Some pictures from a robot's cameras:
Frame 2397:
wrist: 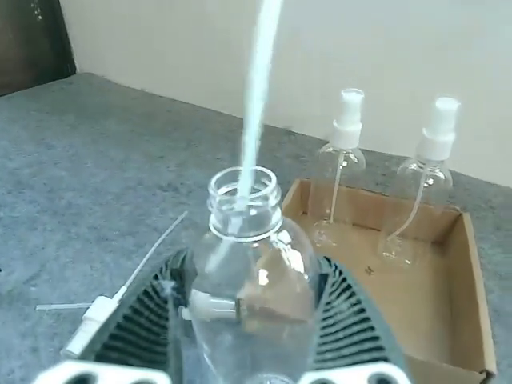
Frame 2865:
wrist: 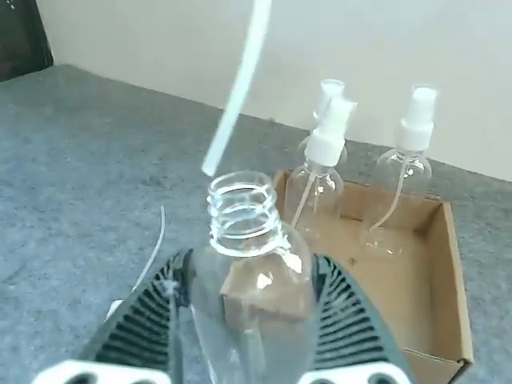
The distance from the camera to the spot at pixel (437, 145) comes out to 432 mm.
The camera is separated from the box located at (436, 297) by 271 mm.
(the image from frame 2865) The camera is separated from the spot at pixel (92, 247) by 315 mm.
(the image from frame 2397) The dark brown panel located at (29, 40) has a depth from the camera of 627 mm.
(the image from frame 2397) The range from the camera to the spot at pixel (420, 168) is 262 mm.
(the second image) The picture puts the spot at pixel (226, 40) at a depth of 492 mm.
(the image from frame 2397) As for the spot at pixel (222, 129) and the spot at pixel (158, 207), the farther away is the spot at pixel (222, 129).
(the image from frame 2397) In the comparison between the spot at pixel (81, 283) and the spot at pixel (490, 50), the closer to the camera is the spot at pixel (81, 283).
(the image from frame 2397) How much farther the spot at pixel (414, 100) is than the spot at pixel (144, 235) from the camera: 84 mm.
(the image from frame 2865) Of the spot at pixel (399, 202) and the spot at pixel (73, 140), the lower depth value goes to the spot at pixel (399, 202).
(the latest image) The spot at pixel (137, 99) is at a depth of 567 mm.
